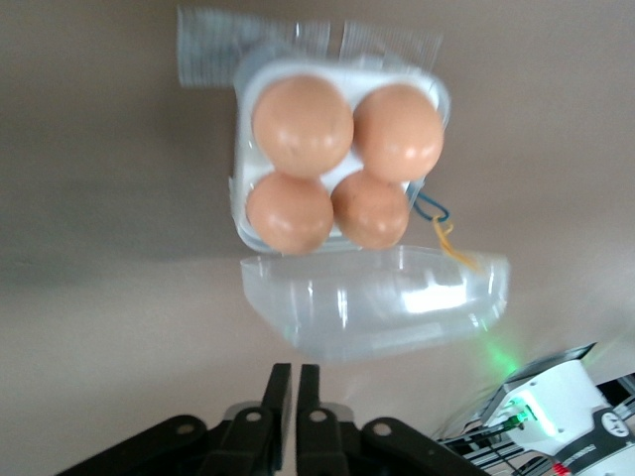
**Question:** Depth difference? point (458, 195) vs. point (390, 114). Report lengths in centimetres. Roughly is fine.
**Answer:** 12

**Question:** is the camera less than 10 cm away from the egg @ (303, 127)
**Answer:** No.

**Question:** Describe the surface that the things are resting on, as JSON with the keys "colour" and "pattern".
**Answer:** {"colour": "greyish beige", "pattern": "plain"}

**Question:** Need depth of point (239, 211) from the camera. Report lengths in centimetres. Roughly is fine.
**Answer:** 20

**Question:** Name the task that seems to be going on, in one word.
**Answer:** Packing

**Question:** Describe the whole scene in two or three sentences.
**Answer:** Four brown eggs sit in a small pale tray on a plain greyish-beige surface, with a clear plastic piece next to it and a blue and a yellow loop at its side. Black gripper fingers reach in from the bottom edge. In the lower right corner there is white and dark equipment with a glowing green light and some cables.

